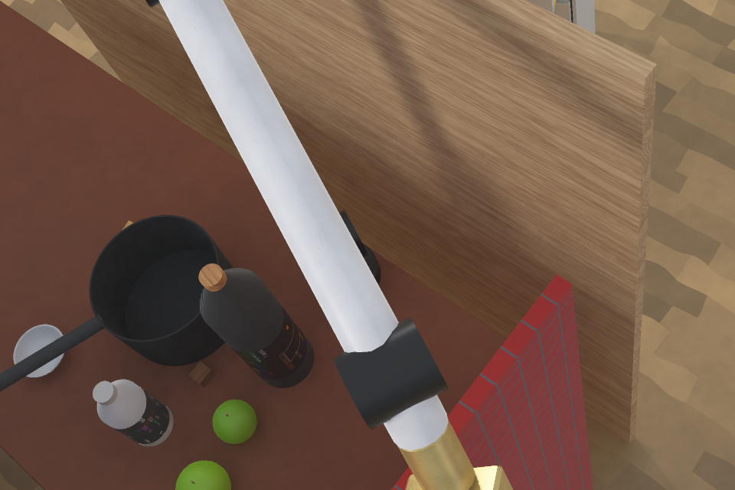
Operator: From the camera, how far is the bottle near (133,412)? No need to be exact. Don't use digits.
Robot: one hundred thirty-seven centimetres
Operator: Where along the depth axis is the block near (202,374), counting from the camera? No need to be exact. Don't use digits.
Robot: one hundred forty-eight centimetres
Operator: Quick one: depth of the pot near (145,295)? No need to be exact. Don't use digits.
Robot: one hundred fifty-eight centimetres
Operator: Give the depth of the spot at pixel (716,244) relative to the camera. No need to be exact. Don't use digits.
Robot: two hundred twenty-eight centimetres
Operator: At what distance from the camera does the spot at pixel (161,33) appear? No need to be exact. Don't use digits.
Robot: one hundred ninety-seven centimetres
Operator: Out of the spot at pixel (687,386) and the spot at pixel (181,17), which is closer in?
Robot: the spot at pixel (181,17)
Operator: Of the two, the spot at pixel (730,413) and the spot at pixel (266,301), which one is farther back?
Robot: the spot at pixel (730,413)
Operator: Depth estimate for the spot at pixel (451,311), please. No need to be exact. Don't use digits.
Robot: one hundred forty-six centimetres
